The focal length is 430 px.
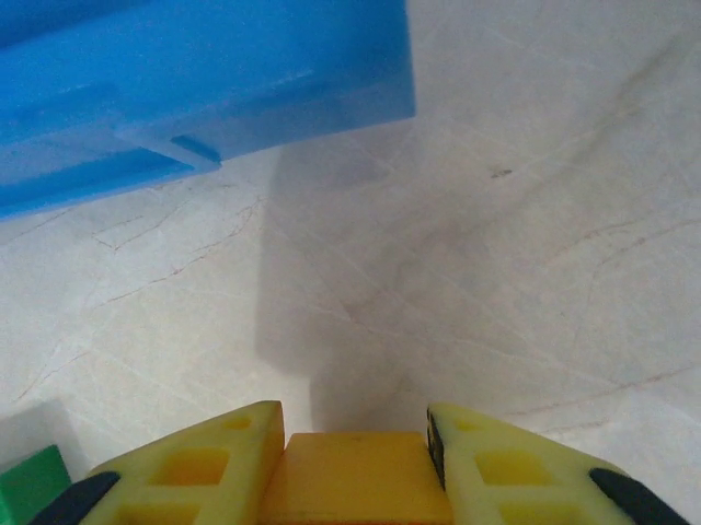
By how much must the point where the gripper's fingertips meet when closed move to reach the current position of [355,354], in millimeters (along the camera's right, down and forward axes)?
(1, -12, 18)

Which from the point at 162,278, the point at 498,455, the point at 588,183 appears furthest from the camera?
the point at 162,278

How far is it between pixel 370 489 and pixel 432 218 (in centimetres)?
6.1

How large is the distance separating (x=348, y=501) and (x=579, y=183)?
83mm

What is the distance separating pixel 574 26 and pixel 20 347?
0.17m

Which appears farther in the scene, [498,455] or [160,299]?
[160,299]

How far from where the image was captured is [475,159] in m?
0.10

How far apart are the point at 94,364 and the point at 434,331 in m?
0.10

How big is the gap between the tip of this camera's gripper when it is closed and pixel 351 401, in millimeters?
19

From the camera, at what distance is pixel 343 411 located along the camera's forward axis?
4.43 inches

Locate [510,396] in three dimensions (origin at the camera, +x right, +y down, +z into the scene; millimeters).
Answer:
(40, 32, 105)

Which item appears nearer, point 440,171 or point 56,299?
point 440,171

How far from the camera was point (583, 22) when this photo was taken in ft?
0.31

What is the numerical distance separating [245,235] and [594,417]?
3.82 inches

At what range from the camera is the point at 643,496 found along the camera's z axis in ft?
0.19

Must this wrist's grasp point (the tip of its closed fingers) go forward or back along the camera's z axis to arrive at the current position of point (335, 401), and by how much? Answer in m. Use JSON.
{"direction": "forward", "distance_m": 0.020}

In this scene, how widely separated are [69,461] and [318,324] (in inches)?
3.53

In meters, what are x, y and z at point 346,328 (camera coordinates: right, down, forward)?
(0.000, 0.017, 0.111)

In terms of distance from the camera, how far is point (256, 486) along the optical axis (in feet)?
0.20

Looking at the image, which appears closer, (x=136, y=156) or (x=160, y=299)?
(x=136, y=156)

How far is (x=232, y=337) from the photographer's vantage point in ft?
0.38

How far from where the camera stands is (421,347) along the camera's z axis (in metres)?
0.11

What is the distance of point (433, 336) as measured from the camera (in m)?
0.11

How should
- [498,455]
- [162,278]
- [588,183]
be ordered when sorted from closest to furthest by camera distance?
[498,455]
[588,183]
[162,278]

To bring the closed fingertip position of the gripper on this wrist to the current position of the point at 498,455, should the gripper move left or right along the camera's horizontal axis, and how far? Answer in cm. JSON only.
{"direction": "right", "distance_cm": 2.3}

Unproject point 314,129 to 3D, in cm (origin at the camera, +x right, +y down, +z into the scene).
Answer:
(-0.6, -2.4, 7.8)

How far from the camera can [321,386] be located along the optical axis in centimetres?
11.3
